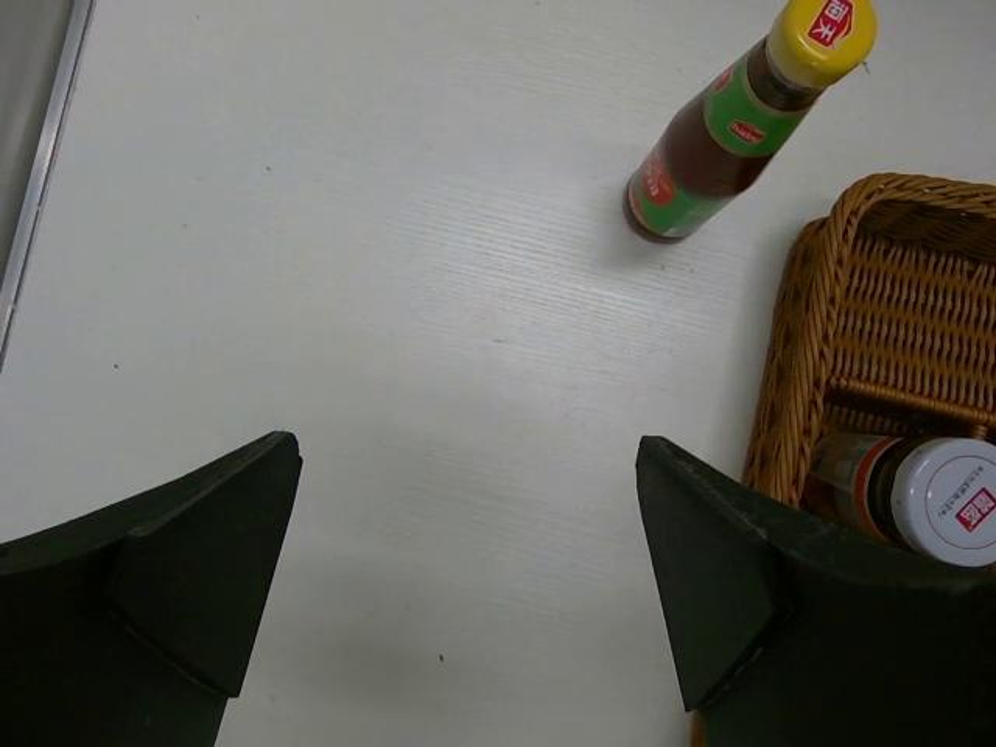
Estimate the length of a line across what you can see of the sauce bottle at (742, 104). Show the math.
Physical span ≈ 3.9 cm
Opposite edges: (717, 79), (782, 144)
Span in pixels = √((782 − 717)² + (144 − 79)²) = 92 px
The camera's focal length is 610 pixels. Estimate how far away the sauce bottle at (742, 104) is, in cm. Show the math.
Distance = focal length × physical span / span in pixels = 610 × 3.9 / 92 = 25.9 cm
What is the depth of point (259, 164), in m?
0.39
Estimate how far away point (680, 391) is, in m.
0.39
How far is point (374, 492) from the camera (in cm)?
38.3
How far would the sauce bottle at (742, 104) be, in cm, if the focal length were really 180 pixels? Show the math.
Distance = focal length × physical span / span in pixels = 180 × 3.9 / 92 = 7.6 cm
